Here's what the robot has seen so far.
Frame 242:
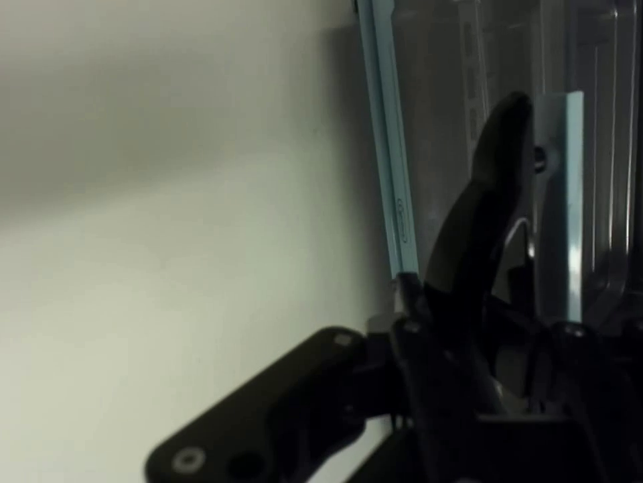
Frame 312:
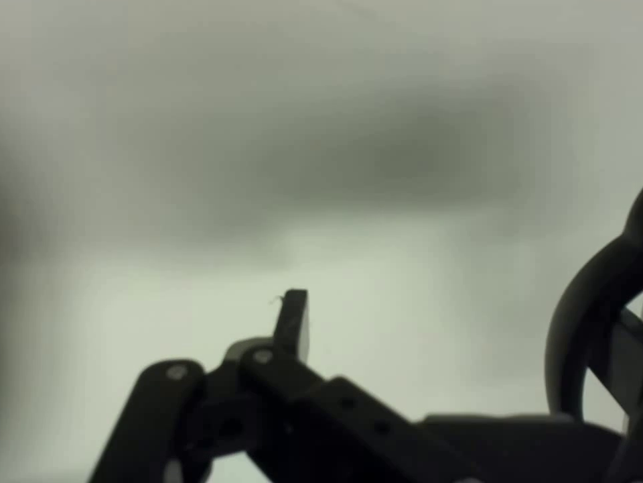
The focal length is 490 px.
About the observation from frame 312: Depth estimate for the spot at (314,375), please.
About 0.106 metres.
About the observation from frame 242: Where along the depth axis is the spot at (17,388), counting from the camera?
0.197 metres, roughly.
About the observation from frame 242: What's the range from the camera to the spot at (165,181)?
0.228 metres or so.
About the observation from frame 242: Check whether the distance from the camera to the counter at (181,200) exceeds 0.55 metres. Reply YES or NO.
NO
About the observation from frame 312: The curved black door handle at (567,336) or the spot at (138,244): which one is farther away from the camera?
the spot at (138,244)
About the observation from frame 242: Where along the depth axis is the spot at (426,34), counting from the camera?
0.240 metres from the camera.
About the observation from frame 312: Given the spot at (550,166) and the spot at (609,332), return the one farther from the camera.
The spot at (550,166) is further.
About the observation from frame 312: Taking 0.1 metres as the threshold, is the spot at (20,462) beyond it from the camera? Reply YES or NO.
YES
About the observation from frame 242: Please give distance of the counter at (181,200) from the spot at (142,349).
About 0.071 metres apart.
